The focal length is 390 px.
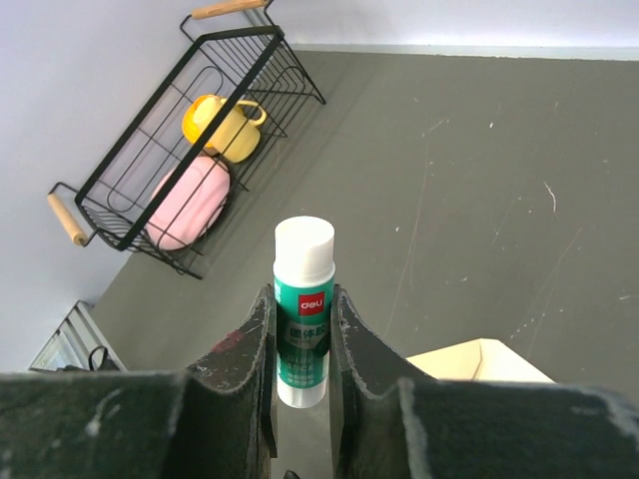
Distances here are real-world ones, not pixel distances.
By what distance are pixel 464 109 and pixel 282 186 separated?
0.310 m

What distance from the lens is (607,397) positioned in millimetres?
33

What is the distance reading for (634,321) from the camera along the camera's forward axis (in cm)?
34.6

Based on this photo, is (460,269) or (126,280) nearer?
(460,269)

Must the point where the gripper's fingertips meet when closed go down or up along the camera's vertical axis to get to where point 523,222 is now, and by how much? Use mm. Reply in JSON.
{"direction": "up", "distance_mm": 44}

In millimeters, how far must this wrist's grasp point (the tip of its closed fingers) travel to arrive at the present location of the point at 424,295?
335

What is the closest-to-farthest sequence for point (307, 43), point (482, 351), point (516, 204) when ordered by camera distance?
point (482, 351)
point (516, 204)
point (307, 43)

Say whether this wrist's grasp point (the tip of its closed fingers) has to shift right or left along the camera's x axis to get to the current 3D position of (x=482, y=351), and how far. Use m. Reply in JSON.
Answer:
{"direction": "right", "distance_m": 0.170}

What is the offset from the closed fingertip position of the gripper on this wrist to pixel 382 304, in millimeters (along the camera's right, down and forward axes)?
(81, 55, 328)

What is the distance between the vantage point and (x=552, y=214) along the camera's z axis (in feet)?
1.398

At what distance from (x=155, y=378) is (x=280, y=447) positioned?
0.484 meters

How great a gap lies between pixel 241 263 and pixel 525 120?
0.456 metres

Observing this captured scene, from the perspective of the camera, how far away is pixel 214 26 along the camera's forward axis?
2.721 ft

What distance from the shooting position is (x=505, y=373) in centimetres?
37.6

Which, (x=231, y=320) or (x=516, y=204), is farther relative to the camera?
(x=231, y=320)

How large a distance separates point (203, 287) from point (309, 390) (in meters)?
0.545

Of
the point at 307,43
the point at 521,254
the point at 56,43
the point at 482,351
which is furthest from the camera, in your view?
the point at 307,43

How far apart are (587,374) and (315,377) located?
325mm

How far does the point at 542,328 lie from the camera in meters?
0.379

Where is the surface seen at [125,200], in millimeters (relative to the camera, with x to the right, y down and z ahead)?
(-411, -91, 823)

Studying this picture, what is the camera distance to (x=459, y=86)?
57.7cm

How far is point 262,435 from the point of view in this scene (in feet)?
0.259

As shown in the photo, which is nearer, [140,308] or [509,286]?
[509,286]

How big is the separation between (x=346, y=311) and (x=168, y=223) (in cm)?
64.5

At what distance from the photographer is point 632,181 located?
0.401 metres

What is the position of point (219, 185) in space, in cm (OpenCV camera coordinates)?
(-18.0, -10.4, 70.2)

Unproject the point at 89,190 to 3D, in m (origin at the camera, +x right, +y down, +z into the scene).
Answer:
(-0.455, -0.104, 0.768)
